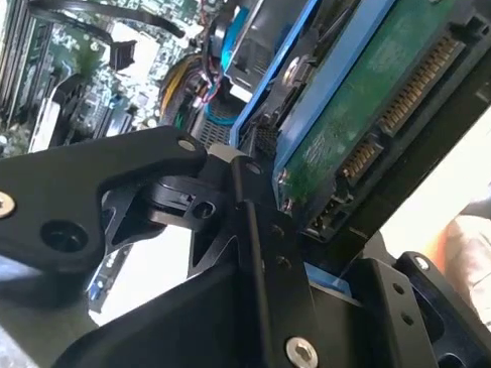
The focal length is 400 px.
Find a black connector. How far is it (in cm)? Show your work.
Position in the image: (122, 51)
Edge pixels: (121, 70), (123, 42)
Apparent size = √((123 − 121)² + (70 − 42)²) = 28 px
Physical size ≈ 1.5 cm
Distance = focal length × physical size ÷ apparent size = 400 × 1.5 ÷ 28 = 21.4 cm
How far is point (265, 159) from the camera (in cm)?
13.1
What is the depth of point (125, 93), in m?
0.42
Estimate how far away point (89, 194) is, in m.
0.07
